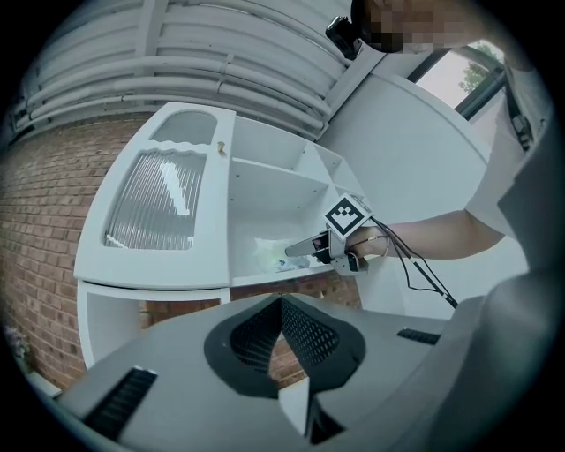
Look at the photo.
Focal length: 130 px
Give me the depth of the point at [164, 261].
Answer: 6 inches
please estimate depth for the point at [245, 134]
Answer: 21 inches
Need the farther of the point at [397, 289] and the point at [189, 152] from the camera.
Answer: the point at [397, 289]
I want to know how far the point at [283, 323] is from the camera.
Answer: 4 inches
